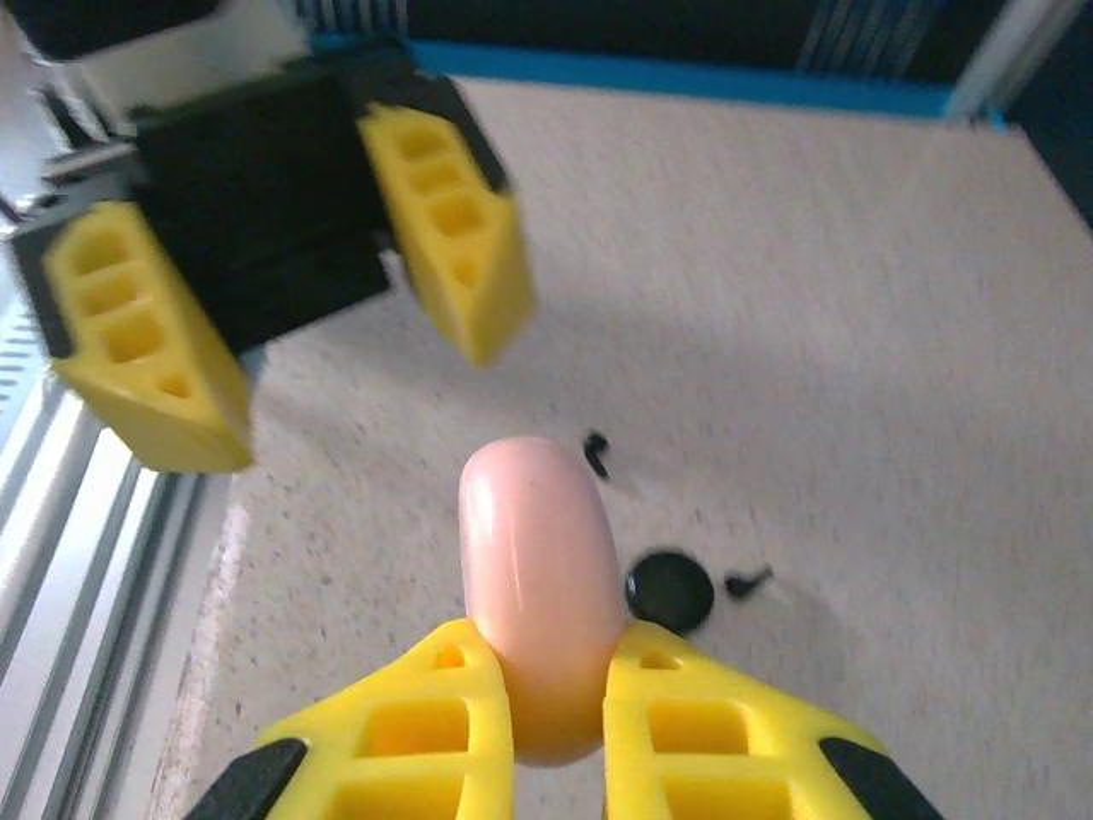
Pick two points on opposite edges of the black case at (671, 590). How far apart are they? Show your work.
Real size ≈ 4.8 cm
Edge pixels: (628, 572), (710, 606)
Apparent size = sqrt((710 - 628)^2 + (606 - 572)^2) = 89 px
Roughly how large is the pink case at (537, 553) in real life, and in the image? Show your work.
Real size ≈ 4.4 cm
Edge pixels: (518, 438), (572, 761)
Apparent size = sqrt((572 - 518)^2 + (761 - 438)^2) = 327 px
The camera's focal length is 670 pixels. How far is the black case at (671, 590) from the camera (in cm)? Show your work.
Depth = focal length * real size / apparent size = 670 * 4.8 / 89 = 36.1 cm
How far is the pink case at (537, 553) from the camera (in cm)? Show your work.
Depth = focal length * real size / apparent size = 670 * 4.4 / 327 = 9.0 cm
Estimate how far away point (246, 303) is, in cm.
18.0
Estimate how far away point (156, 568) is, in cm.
35.9
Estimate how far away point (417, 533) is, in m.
0.385
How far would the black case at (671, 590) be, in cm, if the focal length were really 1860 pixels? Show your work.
Depth = focal length * real size / apparent size = 1860 * 4.8 / 89 = 100.3 cm
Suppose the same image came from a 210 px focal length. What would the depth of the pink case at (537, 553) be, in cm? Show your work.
Depth = focal length * real size / apparent size = 210 * 4.4 / 327 = 2.8 cm
